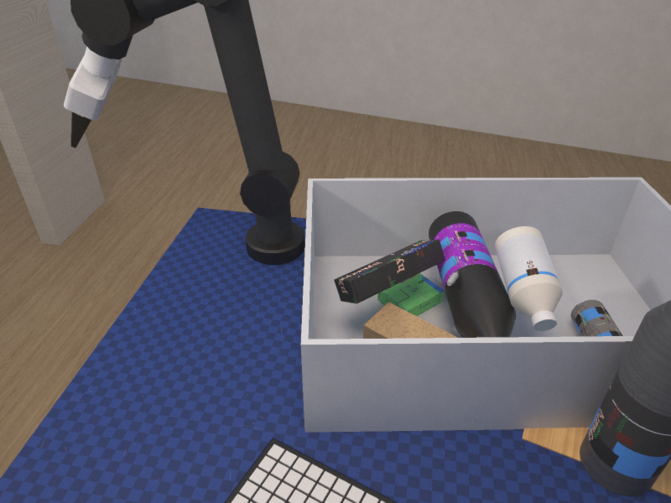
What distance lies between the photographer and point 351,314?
2.917 feet

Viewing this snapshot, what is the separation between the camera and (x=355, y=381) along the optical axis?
648 millimetres

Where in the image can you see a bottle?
(529, 275)

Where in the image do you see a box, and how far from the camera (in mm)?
[389, 271], 788 mm

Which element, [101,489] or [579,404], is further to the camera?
[579,404]

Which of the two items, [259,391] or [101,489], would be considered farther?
[259,391]

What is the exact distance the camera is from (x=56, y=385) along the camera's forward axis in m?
1.830

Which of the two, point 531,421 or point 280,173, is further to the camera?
point 280,173

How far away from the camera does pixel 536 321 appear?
0.695 metres

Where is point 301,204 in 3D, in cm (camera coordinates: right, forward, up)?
(-18.3, 281.1, 25.0)

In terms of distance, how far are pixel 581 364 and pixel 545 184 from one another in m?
0.402

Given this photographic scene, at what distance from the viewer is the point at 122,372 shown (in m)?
0.788

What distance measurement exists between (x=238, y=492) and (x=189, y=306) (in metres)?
0.368

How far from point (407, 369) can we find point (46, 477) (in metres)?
0.470

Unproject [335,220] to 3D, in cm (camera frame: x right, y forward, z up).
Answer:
(0.1, 97.2, 5.8)

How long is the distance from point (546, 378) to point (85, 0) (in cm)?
80.3

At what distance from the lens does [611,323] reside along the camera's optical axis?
2.638 feet

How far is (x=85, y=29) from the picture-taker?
0.758m

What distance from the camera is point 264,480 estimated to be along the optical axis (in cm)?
63.7
